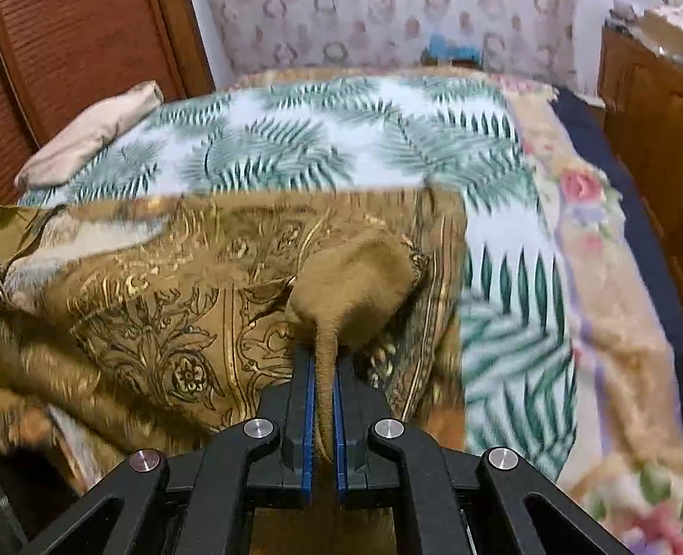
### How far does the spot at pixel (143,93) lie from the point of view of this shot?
approx. 531 mm

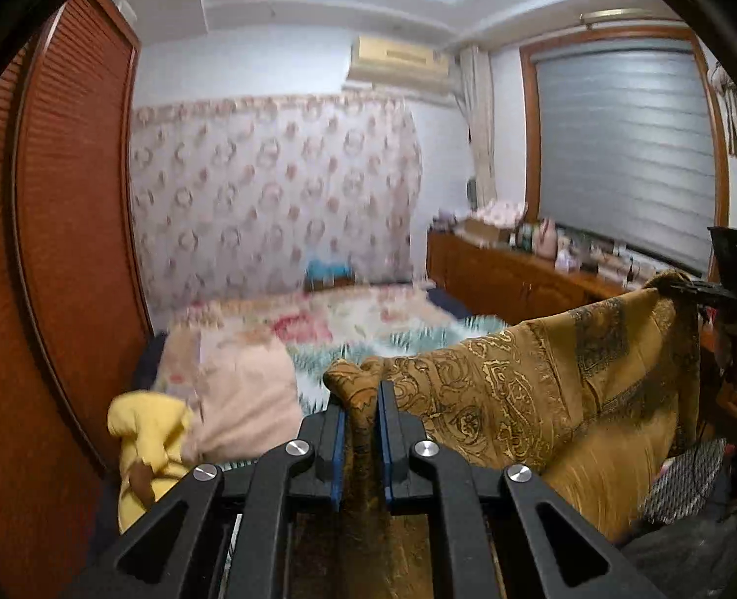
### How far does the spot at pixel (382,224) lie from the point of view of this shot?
approx. 2331 mm

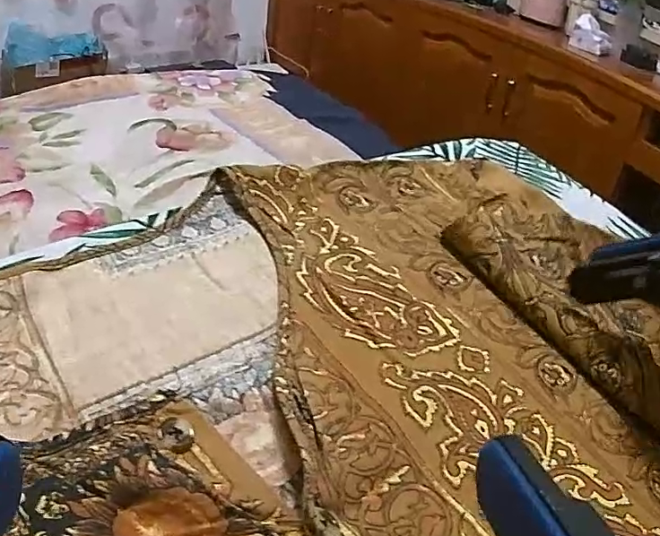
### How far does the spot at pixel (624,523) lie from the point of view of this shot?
approx. 179 mm

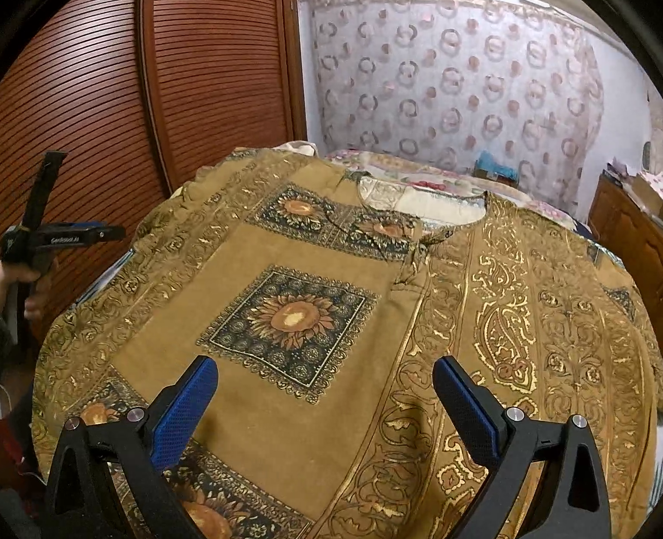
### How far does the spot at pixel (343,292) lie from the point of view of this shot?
approx. 219 mm

